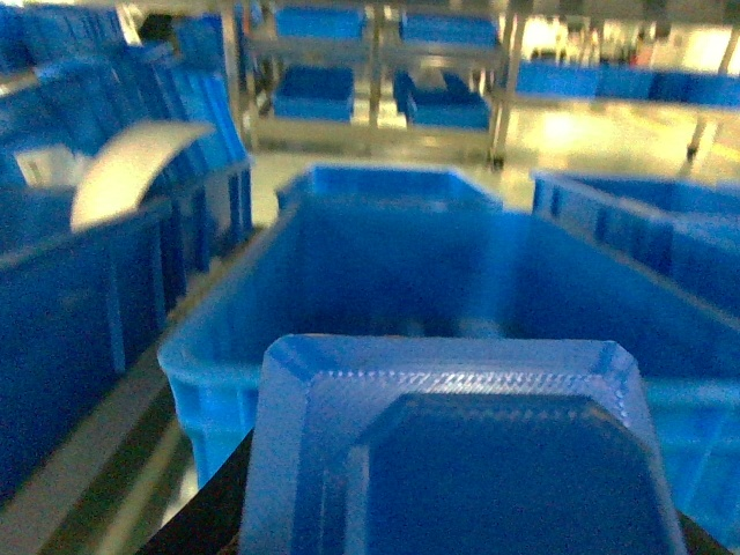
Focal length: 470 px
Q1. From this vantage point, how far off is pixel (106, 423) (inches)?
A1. Around 16.1 inches.

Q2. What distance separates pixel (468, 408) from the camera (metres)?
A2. The depth is 0.068 metres.

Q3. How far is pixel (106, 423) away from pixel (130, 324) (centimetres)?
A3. I'd say 11.4 centimetres.

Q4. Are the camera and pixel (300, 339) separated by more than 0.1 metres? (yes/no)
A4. No

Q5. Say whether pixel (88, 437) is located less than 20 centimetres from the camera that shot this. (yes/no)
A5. No

